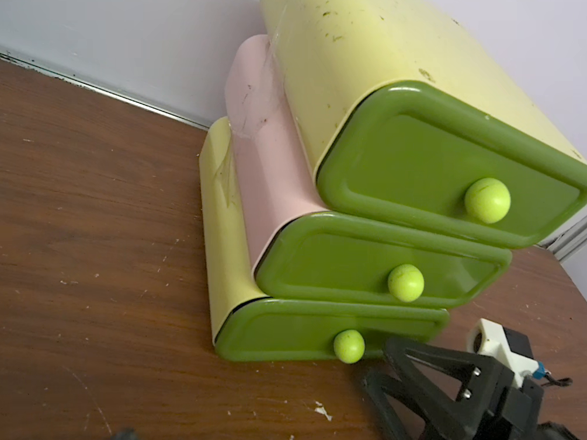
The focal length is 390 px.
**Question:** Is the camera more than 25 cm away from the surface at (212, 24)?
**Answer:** yes

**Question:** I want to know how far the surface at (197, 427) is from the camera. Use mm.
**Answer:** 259 mm

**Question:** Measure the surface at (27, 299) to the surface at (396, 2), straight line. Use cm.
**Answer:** 29.6 cm

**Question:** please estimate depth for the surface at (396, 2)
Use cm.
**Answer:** 24.7 cm

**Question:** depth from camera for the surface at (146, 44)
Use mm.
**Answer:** 422 mm

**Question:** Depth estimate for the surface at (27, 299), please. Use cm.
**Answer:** 26.6 cm

